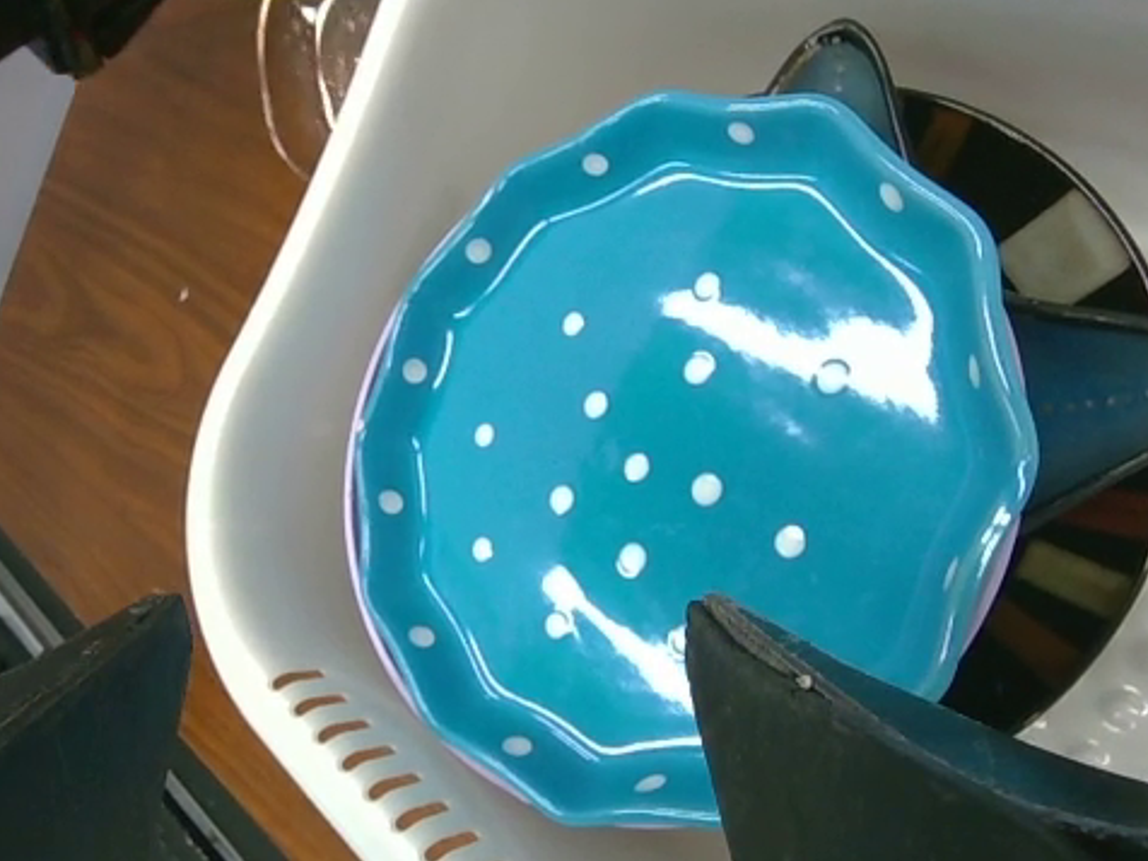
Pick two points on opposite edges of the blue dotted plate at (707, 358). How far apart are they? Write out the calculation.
Physical span ≈ 19.4 cm
Edge pixels: (373, 631), (999, 278)
Apparent span = √((999 - 373)² + (631 - 278)²) = 719 px
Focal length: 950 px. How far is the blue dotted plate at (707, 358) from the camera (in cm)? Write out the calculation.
Depth = focal length × physical span / apparent span = 950 × 19.4 / 719 = 25.6 cm
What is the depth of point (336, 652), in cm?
30.2
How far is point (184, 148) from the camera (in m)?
0.598
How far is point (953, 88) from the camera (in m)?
0.274
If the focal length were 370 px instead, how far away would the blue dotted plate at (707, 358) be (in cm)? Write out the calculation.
Depth = focal length × physical span / apparent span = 370 × 19.4 / 719 = 10.0 cm
